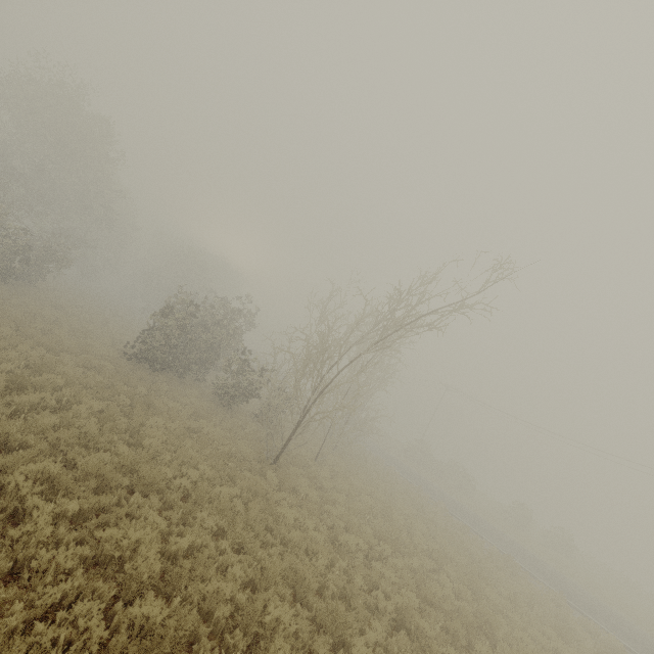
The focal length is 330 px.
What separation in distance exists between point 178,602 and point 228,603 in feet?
2.98

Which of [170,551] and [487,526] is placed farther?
[487,526]

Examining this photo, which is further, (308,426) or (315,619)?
(308,426)

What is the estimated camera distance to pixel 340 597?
328 inches

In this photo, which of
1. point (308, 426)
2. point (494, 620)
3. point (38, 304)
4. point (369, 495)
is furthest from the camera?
point (38, 304)

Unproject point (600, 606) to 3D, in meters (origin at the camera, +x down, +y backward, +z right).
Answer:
(16.64, -19.47, 16.27)

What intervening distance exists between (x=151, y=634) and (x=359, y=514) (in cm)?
1060

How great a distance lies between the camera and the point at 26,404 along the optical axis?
348 inches

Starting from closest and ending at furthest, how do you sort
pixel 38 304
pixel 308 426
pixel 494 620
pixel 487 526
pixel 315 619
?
1. pixel 315 619
2. pixel 494 620
3. pixel 308 426
4. pixel 38 304
5. pixel 487 526

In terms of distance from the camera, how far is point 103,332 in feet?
74.9

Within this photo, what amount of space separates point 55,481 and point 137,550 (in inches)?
83.7

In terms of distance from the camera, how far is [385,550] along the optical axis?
11164mm

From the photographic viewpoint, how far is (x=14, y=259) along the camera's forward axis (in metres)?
20.4

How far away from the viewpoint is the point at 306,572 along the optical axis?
746 centimetres

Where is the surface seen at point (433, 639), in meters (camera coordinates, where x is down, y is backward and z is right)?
(7.64, -8.01, 2.62)

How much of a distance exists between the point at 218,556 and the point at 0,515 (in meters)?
3.95

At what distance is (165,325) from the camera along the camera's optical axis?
18344mm

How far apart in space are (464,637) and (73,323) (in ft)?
76.5

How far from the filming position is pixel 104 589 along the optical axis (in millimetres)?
5004

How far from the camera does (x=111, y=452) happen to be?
8875 millimetres

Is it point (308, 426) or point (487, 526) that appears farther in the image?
point (487, 526)
